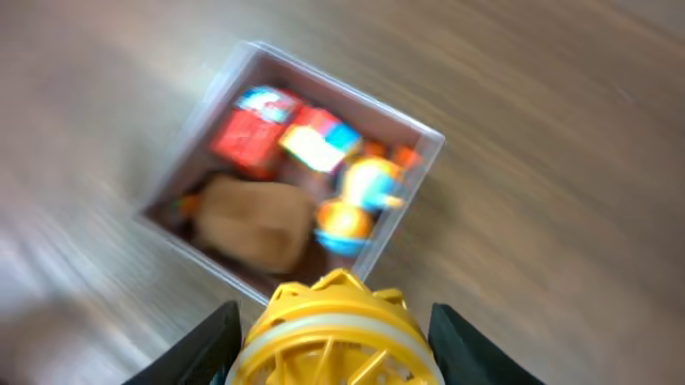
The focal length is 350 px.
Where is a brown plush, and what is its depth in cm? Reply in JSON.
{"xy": [253, 214], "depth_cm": 29.9}
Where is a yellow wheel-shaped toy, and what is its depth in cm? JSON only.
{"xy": [334, 336], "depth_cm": 7.3}
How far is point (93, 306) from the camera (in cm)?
35.5
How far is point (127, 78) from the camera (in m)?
0.408
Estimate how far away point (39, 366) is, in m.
0.344
